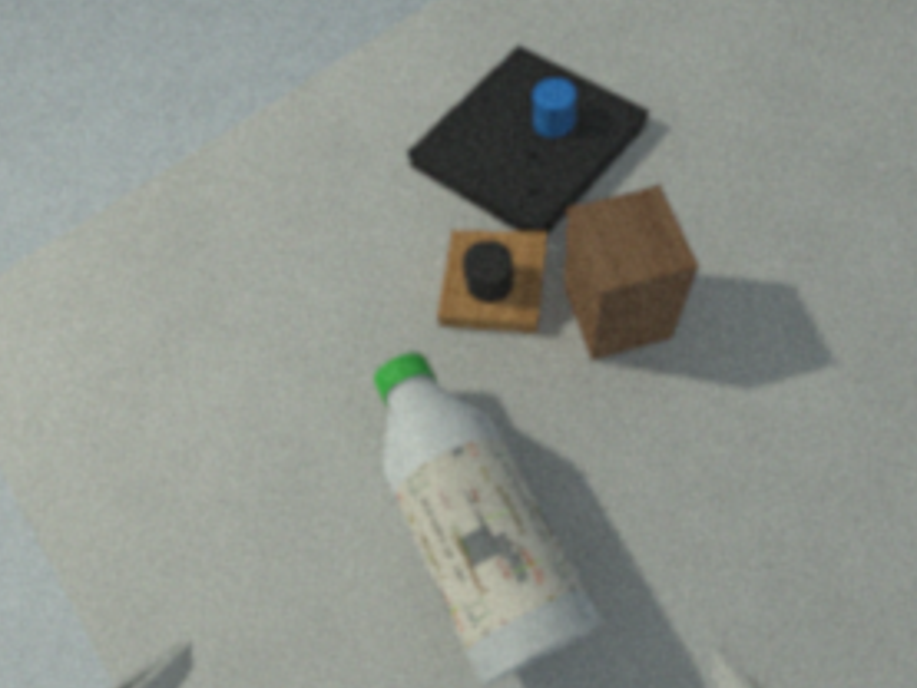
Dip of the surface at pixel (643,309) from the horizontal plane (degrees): 90
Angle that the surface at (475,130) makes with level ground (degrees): 0
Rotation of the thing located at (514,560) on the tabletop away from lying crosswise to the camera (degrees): 64
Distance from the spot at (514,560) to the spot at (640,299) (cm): 14
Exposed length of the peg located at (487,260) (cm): 2
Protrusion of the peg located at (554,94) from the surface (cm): 2
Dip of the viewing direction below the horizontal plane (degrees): 61
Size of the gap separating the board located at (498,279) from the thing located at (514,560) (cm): 4
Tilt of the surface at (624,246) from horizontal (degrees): 0
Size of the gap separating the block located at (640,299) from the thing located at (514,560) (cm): 7
